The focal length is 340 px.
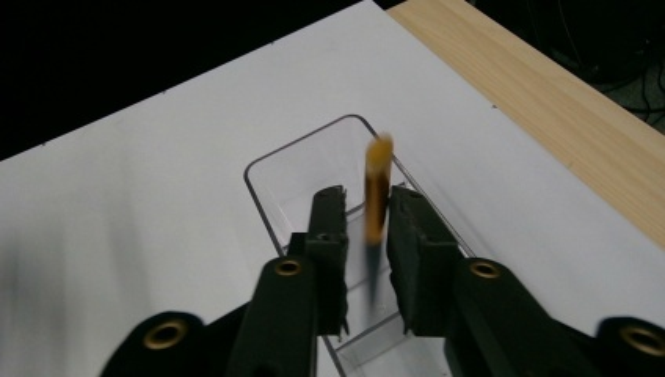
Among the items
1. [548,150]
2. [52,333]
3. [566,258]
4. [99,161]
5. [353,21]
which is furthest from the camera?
[353,21]

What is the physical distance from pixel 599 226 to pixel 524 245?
0.05m

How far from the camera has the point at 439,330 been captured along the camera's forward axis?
0.08 meters

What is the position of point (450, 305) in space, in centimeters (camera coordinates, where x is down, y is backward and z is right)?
(2.5, -7.3, 2.6)

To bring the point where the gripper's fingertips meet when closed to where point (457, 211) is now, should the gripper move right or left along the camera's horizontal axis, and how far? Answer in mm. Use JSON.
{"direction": "right", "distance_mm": 80}

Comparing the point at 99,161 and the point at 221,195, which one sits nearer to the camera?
the point at 221,195

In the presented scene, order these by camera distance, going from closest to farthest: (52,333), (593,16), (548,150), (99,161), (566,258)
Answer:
(566,258), (52,333), (548,150), (99,161), (593,16)

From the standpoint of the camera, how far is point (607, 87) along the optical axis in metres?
1.19

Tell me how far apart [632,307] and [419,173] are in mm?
148

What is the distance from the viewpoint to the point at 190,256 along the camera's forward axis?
0.25 m

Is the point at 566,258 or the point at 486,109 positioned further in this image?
the point at 486,109

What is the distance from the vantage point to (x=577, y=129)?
0.955 ft

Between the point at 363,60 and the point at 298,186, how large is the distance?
208 millimetres

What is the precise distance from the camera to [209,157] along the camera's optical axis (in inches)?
11.76

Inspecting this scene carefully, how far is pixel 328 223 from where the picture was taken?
85 mm

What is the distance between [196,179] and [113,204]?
0.239ft

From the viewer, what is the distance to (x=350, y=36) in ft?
1.17

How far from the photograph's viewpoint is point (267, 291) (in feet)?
0.21

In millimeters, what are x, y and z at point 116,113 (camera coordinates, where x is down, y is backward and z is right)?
(-75, -341, -217)

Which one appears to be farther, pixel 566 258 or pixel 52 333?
pixel 52 333

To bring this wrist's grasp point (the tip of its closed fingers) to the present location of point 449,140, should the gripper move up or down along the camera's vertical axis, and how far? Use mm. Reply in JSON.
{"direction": "up", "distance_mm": 45}

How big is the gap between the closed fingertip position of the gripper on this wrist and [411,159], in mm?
168

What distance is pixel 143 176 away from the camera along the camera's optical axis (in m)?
0.30

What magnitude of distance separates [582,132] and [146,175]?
0.38m

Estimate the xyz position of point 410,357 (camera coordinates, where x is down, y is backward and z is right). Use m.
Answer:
(0.097, -0.194, 0.045)

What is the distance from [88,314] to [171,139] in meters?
0.16

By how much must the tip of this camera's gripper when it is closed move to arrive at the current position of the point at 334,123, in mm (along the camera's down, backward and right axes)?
(-37, -48, -8)
